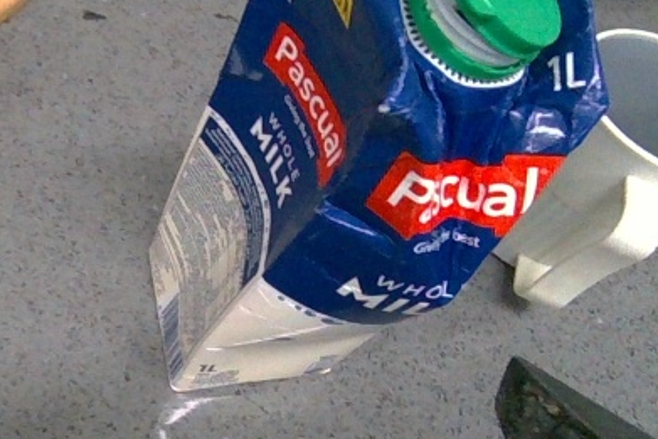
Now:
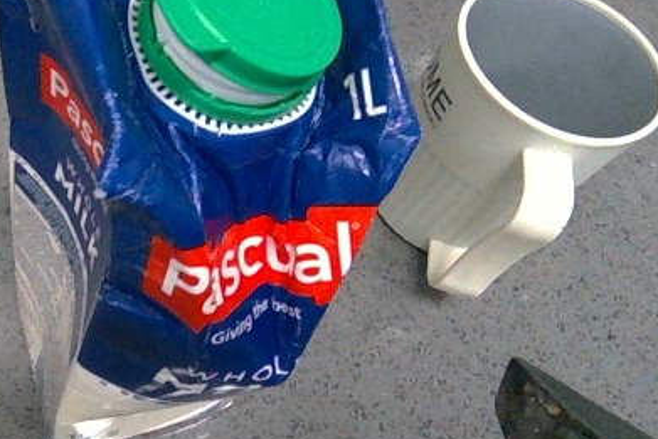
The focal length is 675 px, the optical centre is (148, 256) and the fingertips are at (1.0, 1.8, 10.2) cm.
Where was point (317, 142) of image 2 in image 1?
[520, 105]
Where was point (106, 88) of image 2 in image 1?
[400, 34]
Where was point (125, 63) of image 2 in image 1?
[402, 22]
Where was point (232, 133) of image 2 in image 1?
[467, 85]
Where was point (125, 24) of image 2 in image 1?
out of view
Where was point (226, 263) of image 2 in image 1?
[437, 188]
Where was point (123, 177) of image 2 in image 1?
[403, 99]
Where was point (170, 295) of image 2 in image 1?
[394, 205]
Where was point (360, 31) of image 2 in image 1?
[570, 24]
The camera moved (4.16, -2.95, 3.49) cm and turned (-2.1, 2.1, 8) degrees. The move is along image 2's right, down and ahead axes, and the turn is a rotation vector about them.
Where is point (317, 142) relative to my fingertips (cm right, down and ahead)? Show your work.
Match in image 1: (520, 105)
Lens distortion: small
Without the rotation = (520, 105) rotated by (2.1, -2.1, -8) degrees = (466, 34)
Shift in x = 466 - 317 = 149 px
Pixels from centre = 466 - 148 = 318 px
Depth = (focal length * move right - pixels from centre * move ahead) / shift = (675 * 4.16 - 318 * 3.49) / 149 = (2808 - 1109.82) / 149 = 1698.18 / 149 = 11.4 cm
Right of the camera = (x - centre x) * depth / focal length = (317 - 148) * 11.4 / 675 = 2.9 cm
Down from the camera = (y - centre y) * depth / focal length = (142 - 256) * 11.4 / 675 = -1.9 cm
Offset = (right, down, depth) - fingertips = (2.9, -1.9, 11.4) - (1.0, 1.8, 10.2) = (1.9, -3.7, 1.2) cm
Would closing now pinch that exact spot? no
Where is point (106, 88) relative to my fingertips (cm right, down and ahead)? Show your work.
Match in image 1: (400, 34)
Lens distortion: small
Without the rotation = (400, 34) rotated by (2.1, -2.1, -8) degrees = (341, -22)
Shift in x = 341 - 106 = 235 px
Pixels from centre = 341 - 148 = 193 px
Depth = (focal length * move right - pixels from centre * move ahead) / shift = (675 * 4.16 - 193 * 3.49) / 235 = (2808 - 673.57) / 235 = 2134.43 / 235 = 9.1 cm
Right of the camera = (x - centre x) * depth / focal length = (106 - 148) * 9.1 / 675 = -0.6 cm
Down from the camera = (y - centre y) * depth / focal length = (88 - 256) * 9.1 / 675 = -2.3 cm
Offset = (right, down, depth) - fingertips = (-0.6, -2.3, 9.1) - (1.0, 1.8, 10.2) = (-1.6, -4.1, -1.1) cm
Would closing now pinch that exact spot? no
